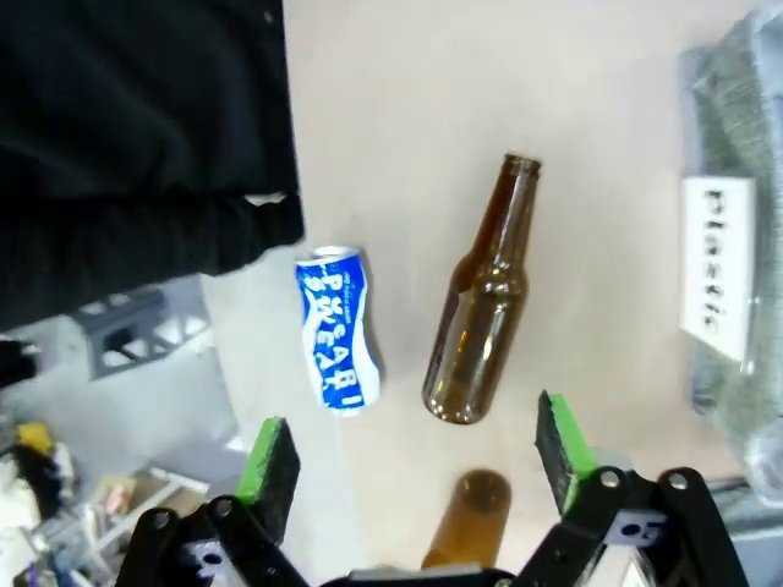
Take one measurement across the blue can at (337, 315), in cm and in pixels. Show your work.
True size ≈ 13.9 cm
Endpoints: (328, 245), (351, 415)
Apparent size = √((351 - 328)² + (415 - 245)²) = 172 px
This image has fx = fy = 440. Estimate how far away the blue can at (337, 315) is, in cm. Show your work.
Distance = focal length × true size / apparent size = 440 × 13.9 / 172 = 35.6 cm
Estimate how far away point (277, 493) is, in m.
0.11
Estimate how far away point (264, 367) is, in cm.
159.7
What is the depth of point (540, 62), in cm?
27.2
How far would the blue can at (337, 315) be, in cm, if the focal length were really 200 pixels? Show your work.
Distance = focal length × true size / apparent size = 200 × 13.9 / 172 = 16.2 cm
